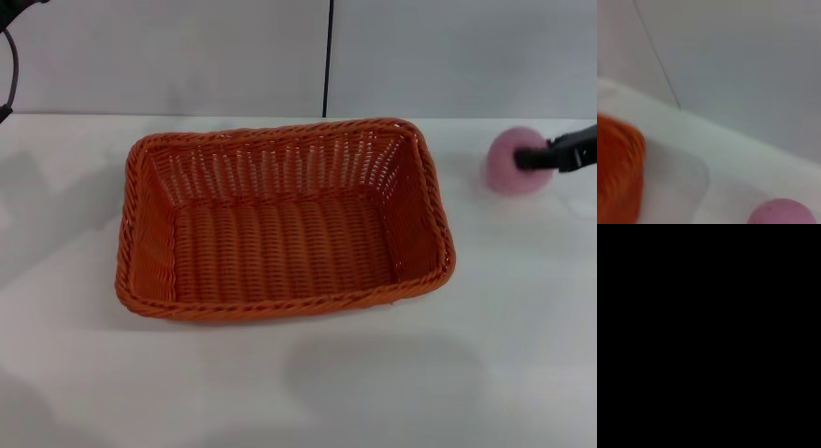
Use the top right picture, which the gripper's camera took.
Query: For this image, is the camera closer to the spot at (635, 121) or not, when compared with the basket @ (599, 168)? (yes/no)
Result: No
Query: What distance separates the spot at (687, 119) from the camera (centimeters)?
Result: Estimated at 36.9 cm.
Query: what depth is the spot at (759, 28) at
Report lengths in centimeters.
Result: 21.0 cm or so.
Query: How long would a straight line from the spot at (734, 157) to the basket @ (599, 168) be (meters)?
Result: Close to 0.146 m.
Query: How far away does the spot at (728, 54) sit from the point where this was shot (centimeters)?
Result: That's 24.8 cm.
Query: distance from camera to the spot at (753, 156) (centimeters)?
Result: 31.6 cm or so.
